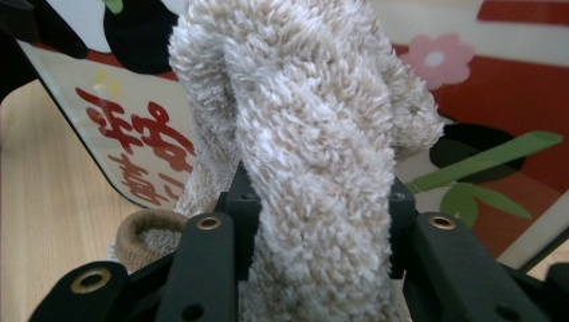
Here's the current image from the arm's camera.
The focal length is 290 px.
Operator: Could you tell me how far apart the surface at (520,246) and the surface at (444,179) really are?
Robot: 4.7 centimetres.
Operator: How far does the camera sit from the surface at (540,117)?
Robot: 8.8 centimetres.
Operator: Compared with the surface at (95,244), is the surface at (254,31) closer to the camera?
Robot: Yes.
Operator: The surface at (444,179) — depth?
Robot: 11.7 centimetres.
Operator: What depth would a depth sensor at the camera report for the surface at (494,70)?
Robot: 8.5 centimetres.
Operator: How far off is the surface at (540,117) from the surface at (372,136)?
Robot: 5.9 centimetres.
Operator: How long would a straight line from the surface at (254,31) to the surface at (494,70) be?
Robot: 7.1 centimetres.
Operator: From the camera's point of view, which is nearer: the surface at (520,246) or the surface at (372,136)?
Robot: The surface at (372,136).
